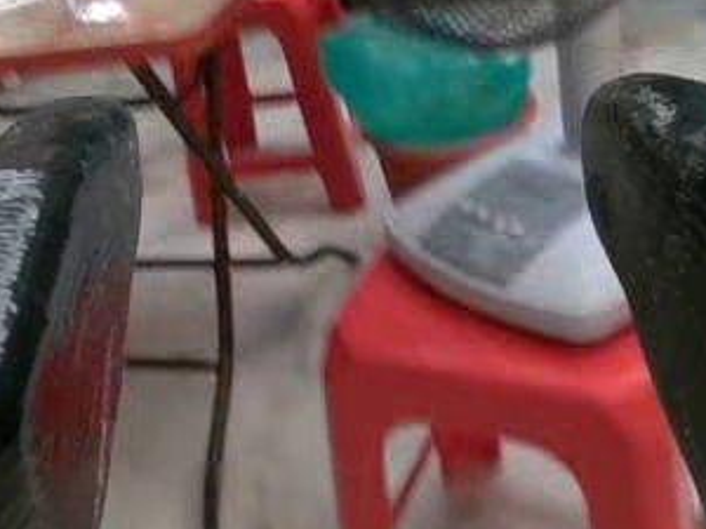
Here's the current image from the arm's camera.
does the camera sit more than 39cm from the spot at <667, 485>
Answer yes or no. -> yes
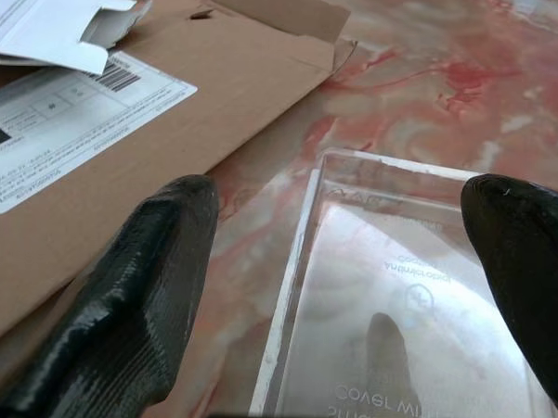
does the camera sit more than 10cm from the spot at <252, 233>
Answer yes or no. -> yes
